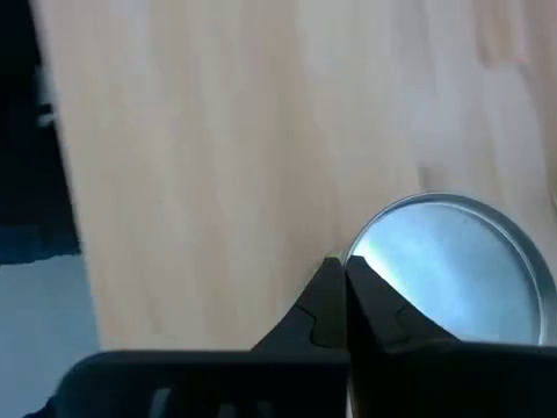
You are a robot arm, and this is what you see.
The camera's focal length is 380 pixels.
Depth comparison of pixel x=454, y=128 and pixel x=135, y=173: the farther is pixel x=454, y=128.
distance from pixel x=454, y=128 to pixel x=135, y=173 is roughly twenty-eight centimetres
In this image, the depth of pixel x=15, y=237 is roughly fifty-four centimetres.
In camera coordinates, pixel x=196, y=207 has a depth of twenty-two centimetres.
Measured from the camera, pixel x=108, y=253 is twenty-two centimetres away.
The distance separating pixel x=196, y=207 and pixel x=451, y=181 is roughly twenty-four centimetres.
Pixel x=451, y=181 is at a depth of thirty-four centimetres.
